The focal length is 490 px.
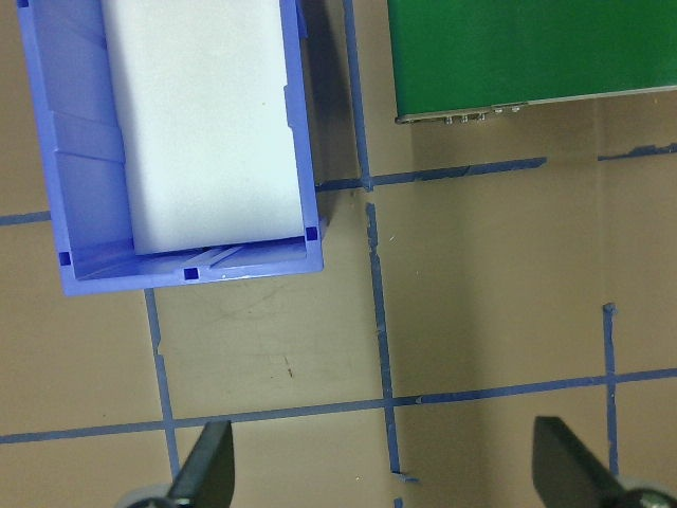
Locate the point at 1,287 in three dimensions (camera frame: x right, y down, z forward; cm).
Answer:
(-36.5, 3.5, 52.3)

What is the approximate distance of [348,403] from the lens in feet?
1.749

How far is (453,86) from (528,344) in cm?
28.0

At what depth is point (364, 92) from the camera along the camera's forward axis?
49.1cm

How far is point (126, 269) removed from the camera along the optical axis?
413 mm

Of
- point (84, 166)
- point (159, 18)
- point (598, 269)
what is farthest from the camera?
point (598, 269)

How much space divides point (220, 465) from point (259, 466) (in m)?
0.458

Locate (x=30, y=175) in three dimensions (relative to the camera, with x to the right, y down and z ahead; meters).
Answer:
(-0.324, -0.082, 0.507)

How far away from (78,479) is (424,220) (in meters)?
0.481

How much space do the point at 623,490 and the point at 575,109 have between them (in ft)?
1.523

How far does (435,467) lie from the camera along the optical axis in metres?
0.541

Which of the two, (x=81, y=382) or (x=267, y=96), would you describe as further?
(x=81, y=382)

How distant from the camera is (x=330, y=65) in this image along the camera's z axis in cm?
48.8

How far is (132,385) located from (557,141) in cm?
51.7

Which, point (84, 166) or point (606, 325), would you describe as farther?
point (606, 325)

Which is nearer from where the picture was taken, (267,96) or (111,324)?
(267,96)

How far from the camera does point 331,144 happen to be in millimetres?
498

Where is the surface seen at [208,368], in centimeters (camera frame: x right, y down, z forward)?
(-14.5, 12.4, 53.1)

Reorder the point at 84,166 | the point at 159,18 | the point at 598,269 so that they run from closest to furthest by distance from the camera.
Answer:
the point at 84,166
the point at 159,18
the point at 598,269

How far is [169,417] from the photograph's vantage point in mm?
539

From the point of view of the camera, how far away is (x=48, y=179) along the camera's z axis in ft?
1.223

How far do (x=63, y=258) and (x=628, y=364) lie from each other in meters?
0.552

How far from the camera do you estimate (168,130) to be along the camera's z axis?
0.469 meters
